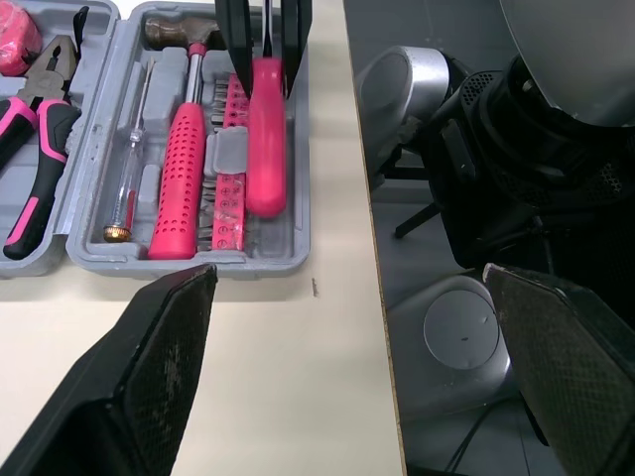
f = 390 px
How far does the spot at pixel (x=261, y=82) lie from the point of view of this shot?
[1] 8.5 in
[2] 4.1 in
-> [1] 8.5 in
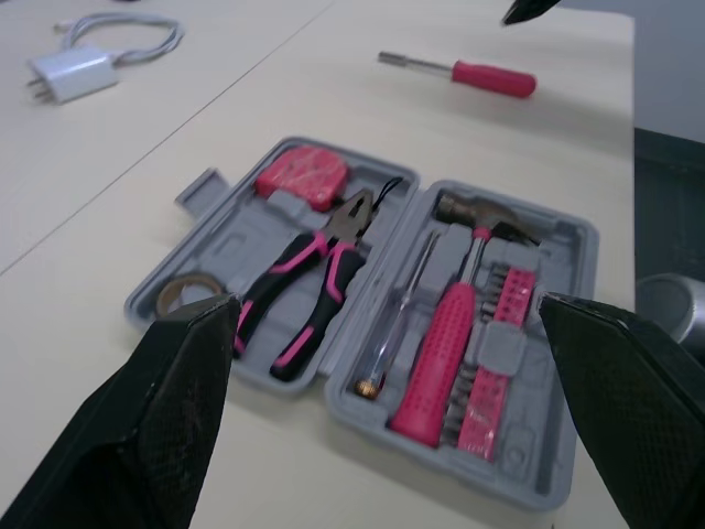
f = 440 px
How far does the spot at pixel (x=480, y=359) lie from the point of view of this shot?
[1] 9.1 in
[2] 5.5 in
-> [1] 9.1 in
